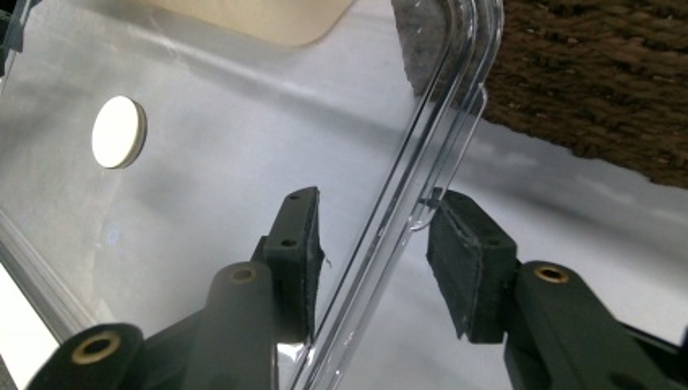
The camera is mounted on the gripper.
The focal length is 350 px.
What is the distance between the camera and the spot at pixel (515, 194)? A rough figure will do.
It's about 6 inches away.
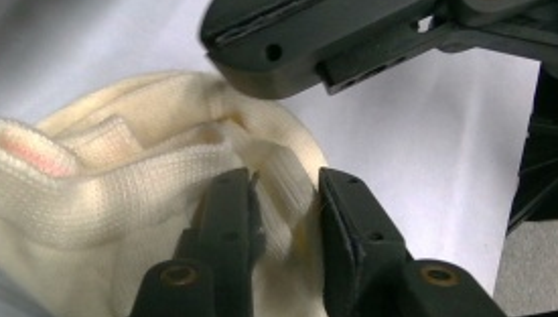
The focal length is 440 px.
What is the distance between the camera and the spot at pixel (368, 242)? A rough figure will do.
It's about 3 inches away.
